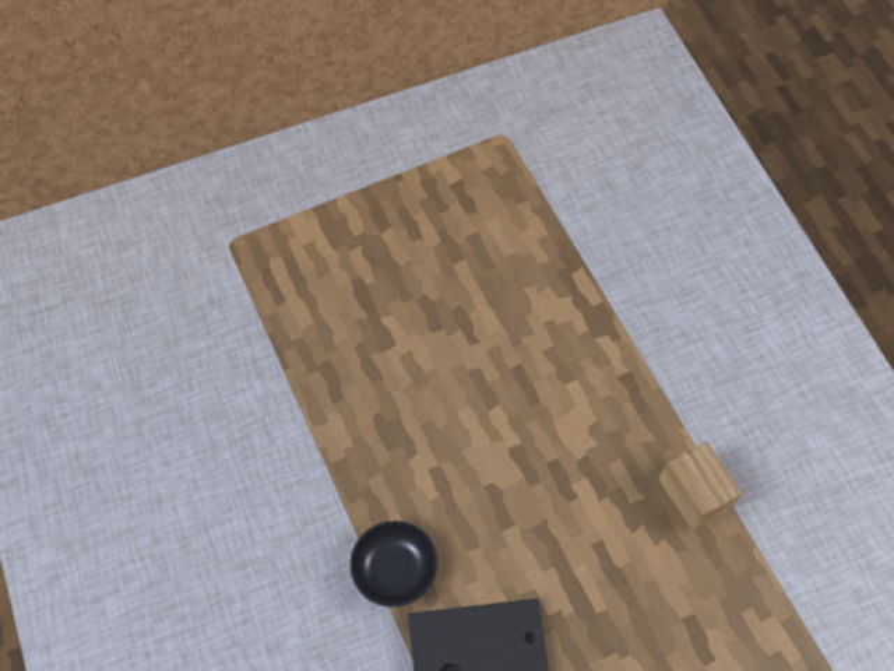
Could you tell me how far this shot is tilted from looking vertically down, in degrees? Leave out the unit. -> 26
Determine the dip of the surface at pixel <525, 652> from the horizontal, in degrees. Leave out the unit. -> 0
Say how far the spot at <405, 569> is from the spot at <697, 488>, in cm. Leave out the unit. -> 27
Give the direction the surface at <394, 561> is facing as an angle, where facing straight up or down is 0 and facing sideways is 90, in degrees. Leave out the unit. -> 0
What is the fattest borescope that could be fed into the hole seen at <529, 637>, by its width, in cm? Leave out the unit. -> 1
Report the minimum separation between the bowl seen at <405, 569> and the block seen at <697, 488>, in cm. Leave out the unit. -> 22
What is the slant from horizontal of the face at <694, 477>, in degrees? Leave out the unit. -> 0
